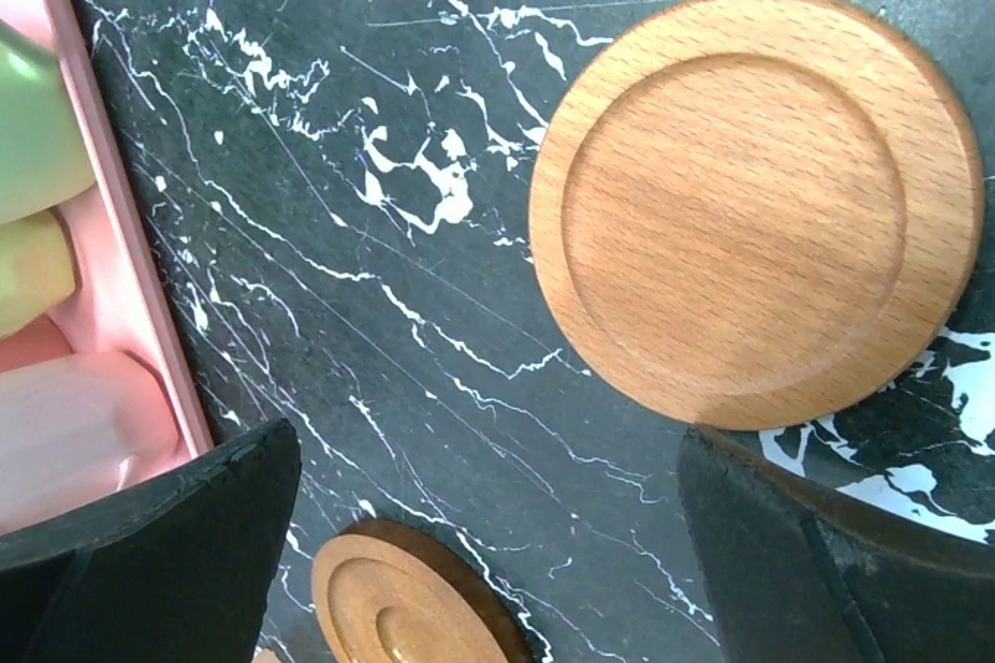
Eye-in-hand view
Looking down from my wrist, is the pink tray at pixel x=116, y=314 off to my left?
Yep

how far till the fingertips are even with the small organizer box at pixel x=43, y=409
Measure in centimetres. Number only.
6.7

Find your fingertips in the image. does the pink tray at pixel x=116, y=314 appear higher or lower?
Higher

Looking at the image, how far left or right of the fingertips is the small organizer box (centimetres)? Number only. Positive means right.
-18.5

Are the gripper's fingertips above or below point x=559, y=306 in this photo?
Below

